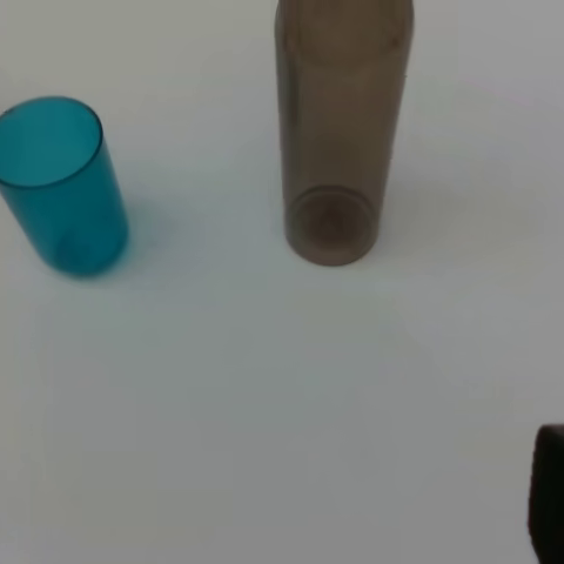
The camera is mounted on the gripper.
1. What length does the teal cup have? Give it in centimetres.
~11.2 cm
2. What's the depth to the bottle? Give it in centimetres.
~35.1 cm
3. distance camera the teal cup
Give it in centimetres.
~38.4 cm
4. the teal cup, width
Give it in centimetres.
~6.4 cm
